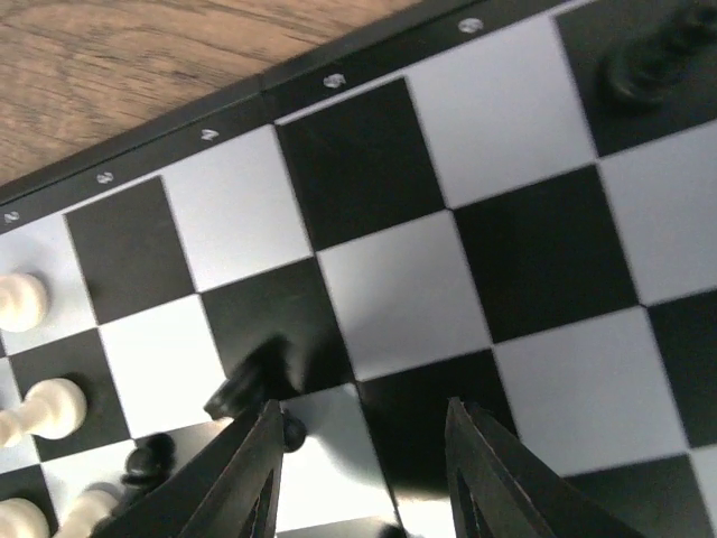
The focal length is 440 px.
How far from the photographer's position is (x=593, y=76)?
0.089 metres

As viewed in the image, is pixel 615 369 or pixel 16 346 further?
pixel 16 346

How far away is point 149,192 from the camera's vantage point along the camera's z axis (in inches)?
4.37

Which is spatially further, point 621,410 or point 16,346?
point 16,346

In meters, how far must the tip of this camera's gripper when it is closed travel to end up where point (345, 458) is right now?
0.015

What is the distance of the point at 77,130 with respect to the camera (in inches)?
5.23

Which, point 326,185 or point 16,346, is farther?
point 16,346

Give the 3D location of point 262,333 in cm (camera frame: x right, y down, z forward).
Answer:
(-2.3, 1.6, 10.7)

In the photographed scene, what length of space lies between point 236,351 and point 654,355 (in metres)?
0.094

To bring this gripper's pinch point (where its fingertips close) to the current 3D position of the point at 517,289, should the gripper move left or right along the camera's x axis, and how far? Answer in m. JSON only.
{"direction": "right", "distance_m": 0.033}

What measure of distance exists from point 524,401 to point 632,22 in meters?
0.081

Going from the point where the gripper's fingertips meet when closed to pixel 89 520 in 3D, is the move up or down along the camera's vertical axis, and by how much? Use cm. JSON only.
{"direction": "down", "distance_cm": 3.1}

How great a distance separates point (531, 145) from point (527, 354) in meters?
0.045

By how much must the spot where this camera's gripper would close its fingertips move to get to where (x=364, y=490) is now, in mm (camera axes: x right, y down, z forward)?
(0, 19, 9)

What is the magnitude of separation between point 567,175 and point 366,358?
0.059 metres

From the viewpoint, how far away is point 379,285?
10.1cm

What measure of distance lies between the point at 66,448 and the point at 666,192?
0.531 feet

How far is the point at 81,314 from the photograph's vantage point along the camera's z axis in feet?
0.385

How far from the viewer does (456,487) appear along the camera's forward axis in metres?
0.085

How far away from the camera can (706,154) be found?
0.086 m

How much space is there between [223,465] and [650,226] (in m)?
0.092

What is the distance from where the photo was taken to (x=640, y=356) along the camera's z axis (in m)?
0.091

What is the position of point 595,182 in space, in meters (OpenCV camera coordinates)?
(0.050, -0.018, 0.090)

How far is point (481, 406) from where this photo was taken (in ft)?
0.321

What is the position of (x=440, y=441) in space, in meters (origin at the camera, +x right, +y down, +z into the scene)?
(0.019, 0.040, 0.100)
